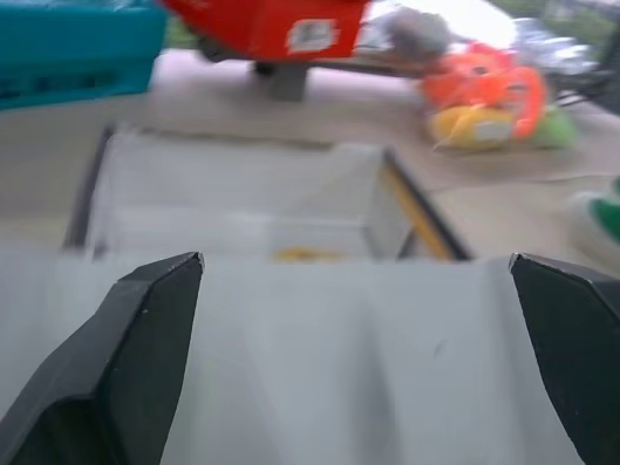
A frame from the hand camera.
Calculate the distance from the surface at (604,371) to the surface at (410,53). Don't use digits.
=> forty-nine centimetres
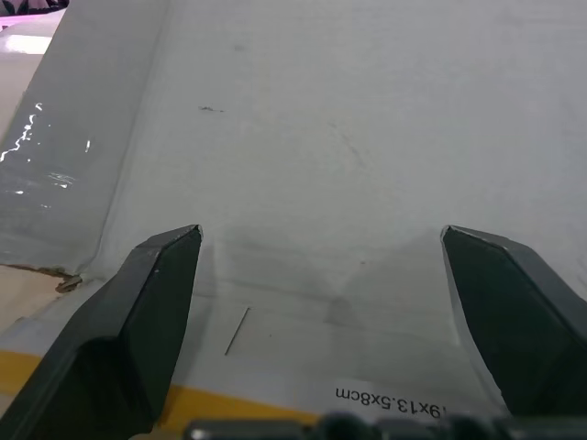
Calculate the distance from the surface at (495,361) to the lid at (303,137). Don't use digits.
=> nine centimetres
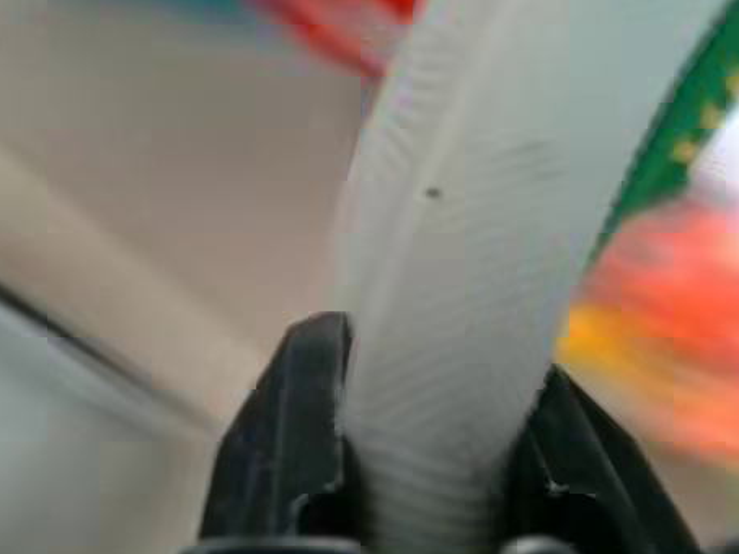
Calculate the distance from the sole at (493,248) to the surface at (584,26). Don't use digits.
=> three centimetres
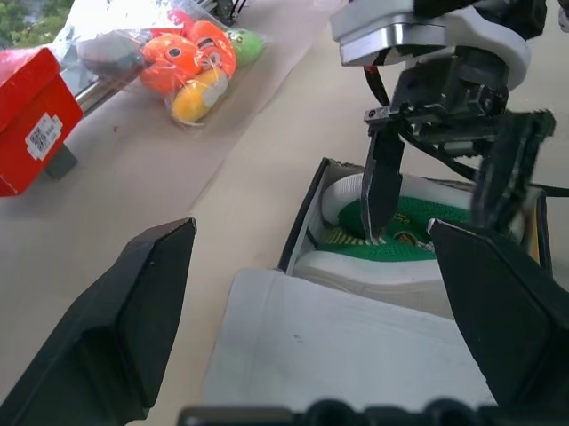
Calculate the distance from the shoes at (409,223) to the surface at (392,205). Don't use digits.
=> six centimetres
